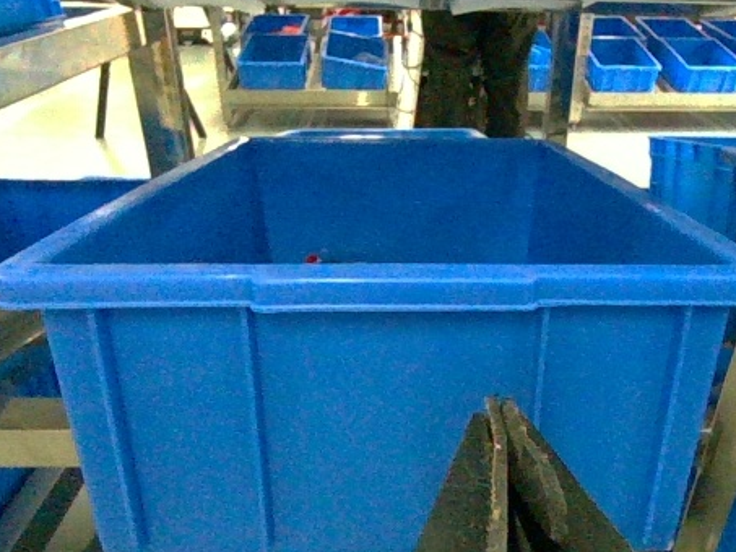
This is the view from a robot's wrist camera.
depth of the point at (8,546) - 0.77 m
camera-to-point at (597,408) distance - 0.31 m
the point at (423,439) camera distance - 0.32 m
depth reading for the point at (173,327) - 0.29 m
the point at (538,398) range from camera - 0.30 m
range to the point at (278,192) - 0.75 m
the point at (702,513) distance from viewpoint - 0.51 m
